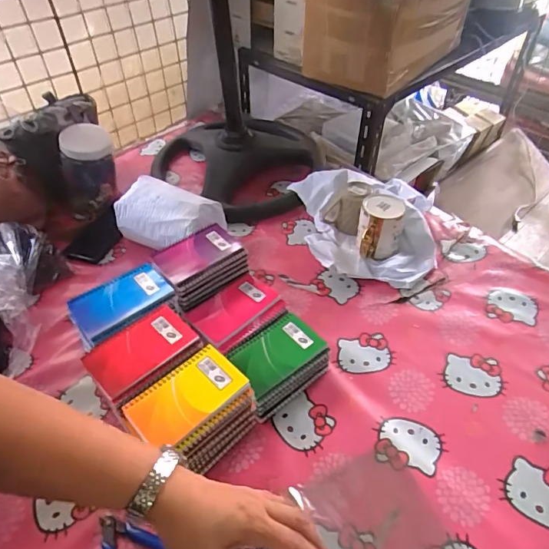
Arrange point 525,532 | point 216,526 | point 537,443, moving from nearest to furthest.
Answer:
point 216,526 < point 525,532 < point 537,443

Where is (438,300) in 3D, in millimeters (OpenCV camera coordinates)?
(280, 44, 747)

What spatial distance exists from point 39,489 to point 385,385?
0.45 m

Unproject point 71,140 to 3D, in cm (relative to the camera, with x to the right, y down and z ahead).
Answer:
(-38.9, -25.6, 84.4)

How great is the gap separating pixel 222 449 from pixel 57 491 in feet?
0.83

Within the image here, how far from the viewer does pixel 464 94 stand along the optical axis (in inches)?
63.73

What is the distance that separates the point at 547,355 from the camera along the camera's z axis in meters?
0.66

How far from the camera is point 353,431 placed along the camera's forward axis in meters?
0.59

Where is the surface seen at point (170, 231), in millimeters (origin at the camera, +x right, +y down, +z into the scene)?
(-181, -76, 772)

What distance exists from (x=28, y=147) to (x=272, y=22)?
63.6 centimetres

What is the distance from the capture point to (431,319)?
0.72 m

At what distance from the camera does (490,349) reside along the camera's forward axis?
2.214 feet

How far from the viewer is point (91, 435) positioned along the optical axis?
0.36 metres

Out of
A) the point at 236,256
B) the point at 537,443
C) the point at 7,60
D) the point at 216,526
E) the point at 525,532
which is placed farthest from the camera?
the point at 7,60

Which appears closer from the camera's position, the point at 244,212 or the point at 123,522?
the point at 123,522

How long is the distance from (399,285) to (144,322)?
43.0 centimetres

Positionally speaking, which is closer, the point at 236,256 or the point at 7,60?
the point at 236,256

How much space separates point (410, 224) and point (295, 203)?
239mm

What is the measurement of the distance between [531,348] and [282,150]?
650 mm

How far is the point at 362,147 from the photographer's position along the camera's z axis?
1.02 m

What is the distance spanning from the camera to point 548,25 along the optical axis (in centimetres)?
135.5

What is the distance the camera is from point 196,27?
3.562 ft
